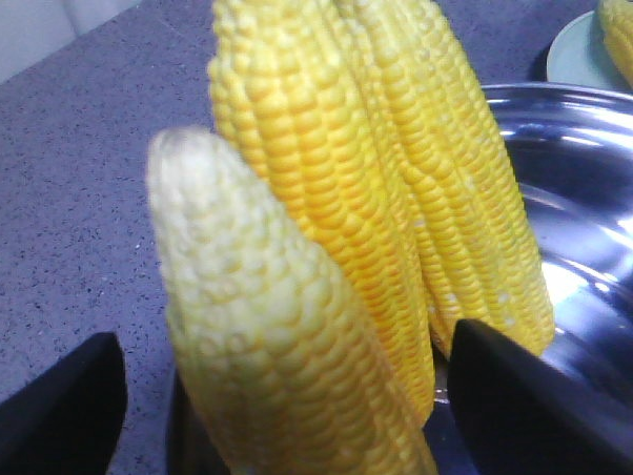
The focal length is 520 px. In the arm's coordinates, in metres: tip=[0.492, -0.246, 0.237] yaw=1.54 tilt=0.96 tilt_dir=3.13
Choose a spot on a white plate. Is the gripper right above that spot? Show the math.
White plate: at (577, 60)
Spot straight below the gripper: (284, 360)
Error right in the picture ≈ 0.220 m
Error up in the picture ≈ 0.282 m
Picture right, in the arm's axes = (cos(yaw), sin(yaw)) = (cos(1.54), sin(1.54)) = (0.031, 1.000)
Picture up, in the arm's axes = (-sin(yaw), cos(yaw)) = (-1.000, 0.031)
Move = error right · picture right + error up · picture up = 0.220 · (0.031, 1.000) + 0.282 · (-1.000, 0.031) = (-0.275, 0.229) m
Goal = tip + move = (0.492, -0.246) + (-0.275, 0.229) = (0.217, -0.017) m
Distance to move = √((-0.275)² + 0.229²) = 0.358 m
Lined up (within 0.02 m)? 0.358 ≥ 0.02, so no
